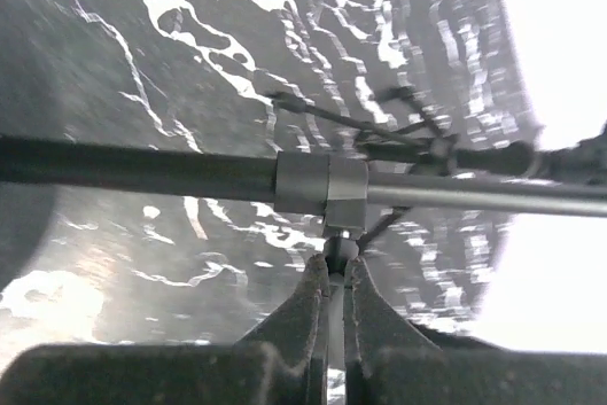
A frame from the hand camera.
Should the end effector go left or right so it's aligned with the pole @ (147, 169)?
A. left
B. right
A
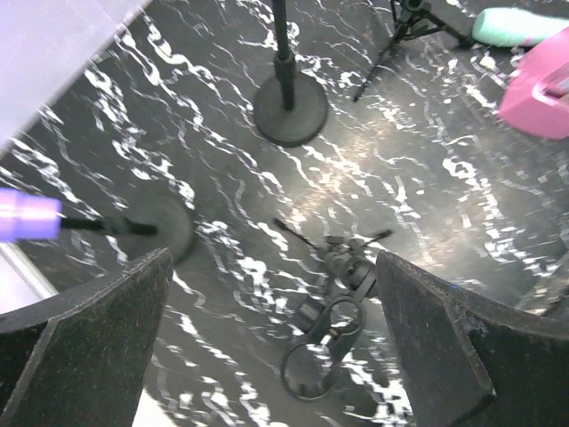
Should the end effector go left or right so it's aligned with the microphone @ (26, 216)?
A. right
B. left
B
